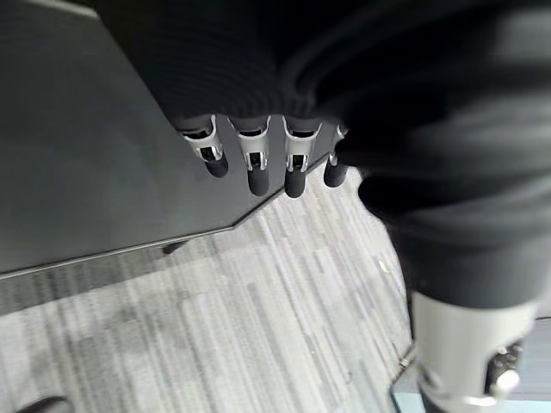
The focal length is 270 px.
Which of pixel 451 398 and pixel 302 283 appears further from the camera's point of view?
pixel 302 283

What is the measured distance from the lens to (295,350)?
847 millimetres

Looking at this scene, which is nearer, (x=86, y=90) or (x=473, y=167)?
(x=473, y=167)

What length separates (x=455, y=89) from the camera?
50 millimetres

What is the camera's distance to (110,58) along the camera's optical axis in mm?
154

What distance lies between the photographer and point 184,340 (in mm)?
646

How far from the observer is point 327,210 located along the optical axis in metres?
1.15

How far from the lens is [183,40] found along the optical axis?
0.208ft

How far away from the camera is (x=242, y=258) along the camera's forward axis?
2.710 feet

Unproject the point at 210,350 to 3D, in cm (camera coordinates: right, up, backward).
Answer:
(-17.8, -32.1, -67.9)

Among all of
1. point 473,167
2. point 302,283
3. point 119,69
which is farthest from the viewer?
point 302,283

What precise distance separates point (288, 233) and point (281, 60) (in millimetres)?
913

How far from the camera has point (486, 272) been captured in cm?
7.0

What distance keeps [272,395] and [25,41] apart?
2.783ft

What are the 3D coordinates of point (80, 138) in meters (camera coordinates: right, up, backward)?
(-0.146, 0.061, -0.197)

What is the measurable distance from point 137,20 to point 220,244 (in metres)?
0.75

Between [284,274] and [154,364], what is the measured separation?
446mm

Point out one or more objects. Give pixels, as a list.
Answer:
- dark cabinet panel [78, 154]
